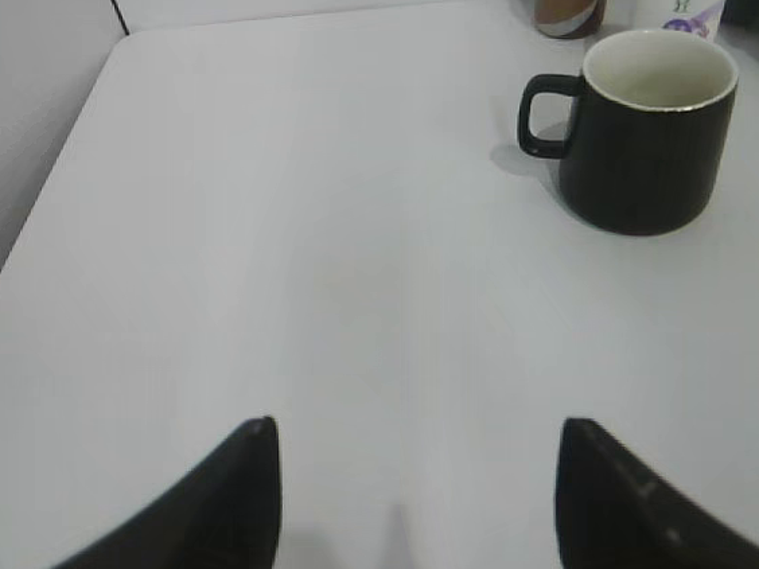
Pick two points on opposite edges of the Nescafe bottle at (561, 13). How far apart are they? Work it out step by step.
True size ~ 5.3 cm
Edge pixels: (536, 13), (603, 13)
Apparent size = 603 - 536 = 67 px
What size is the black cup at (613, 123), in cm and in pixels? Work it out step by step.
True size ~ 11.2 cm
Edge pixels: (521, 102), (721, 149)
Apparent size = sqrt((721 - 521)**2 + (149 - 102)**2) = 205 px
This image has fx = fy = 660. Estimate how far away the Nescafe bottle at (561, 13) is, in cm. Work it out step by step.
Depth = focal length * true size / apparent size = 660 * 5.3 / 67 = 52.2 cm
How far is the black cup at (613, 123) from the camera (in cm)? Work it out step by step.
Depth = focal length * true size / apparent size = 660 * 11.2 / 205 = 36.1 cm
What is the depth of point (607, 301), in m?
0.36
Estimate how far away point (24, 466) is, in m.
0.32
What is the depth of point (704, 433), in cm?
30.2
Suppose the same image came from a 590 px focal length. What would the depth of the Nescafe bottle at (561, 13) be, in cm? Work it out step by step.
Depth = focal length * true size / apparent size = 590 * 5.3 / 67 = 46.7 cm
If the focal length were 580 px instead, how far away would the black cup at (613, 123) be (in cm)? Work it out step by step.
Depth = focal length * true size / apparent size = 580 * 11.2 / 205 = 31.7 cm
